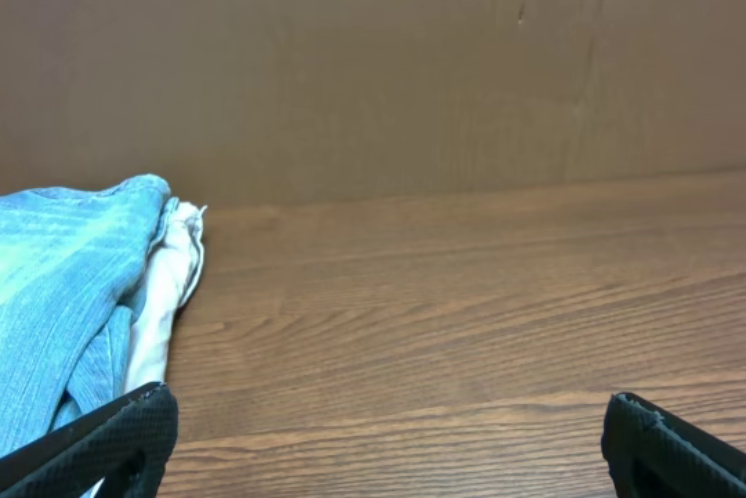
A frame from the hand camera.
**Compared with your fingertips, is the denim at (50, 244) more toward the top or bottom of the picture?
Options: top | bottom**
top

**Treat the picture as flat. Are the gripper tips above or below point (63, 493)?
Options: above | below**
above

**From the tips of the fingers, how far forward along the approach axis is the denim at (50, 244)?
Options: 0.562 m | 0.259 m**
0.259 m

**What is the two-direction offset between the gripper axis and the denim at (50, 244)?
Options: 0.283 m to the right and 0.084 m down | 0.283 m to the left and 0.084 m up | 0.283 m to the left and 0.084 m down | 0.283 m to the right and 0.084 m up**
0.283 m to the left and 0.084 m down

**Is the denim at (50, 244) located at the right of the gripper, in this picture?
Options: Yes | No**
No

